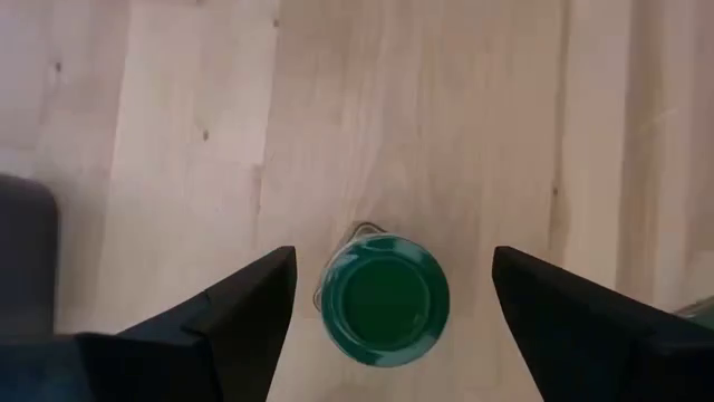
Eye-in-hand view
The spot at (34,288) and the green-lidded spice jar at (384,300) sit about 20.8 cm from each other.
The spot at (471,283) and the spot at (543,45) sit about 16.5 cm from each other.
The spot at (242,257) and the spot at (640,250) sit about 25.7 cm from each other.
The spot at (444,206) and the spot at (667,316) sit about 16.8 cm from each other.
